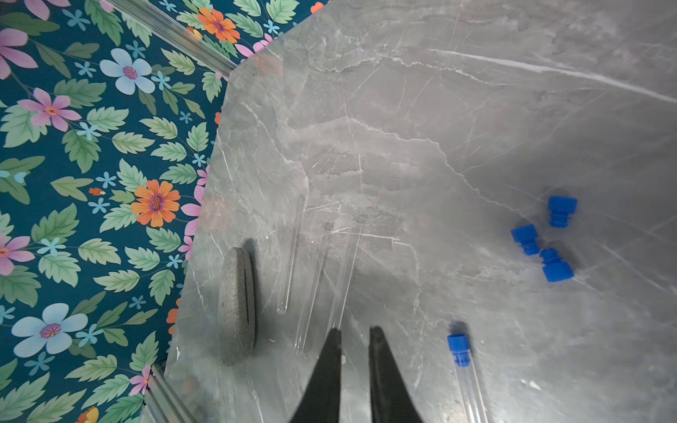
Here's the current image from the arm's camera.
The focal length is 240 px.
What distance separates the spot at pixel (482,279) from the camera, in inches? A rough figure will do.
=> 8 inches
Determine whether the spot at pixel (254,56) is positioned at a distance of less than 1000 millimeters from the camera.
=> yep
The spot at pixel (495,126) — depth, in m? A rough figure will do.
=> 0.22 meters
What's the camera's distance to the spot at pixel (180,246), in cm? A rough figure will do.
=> 61 centimeters
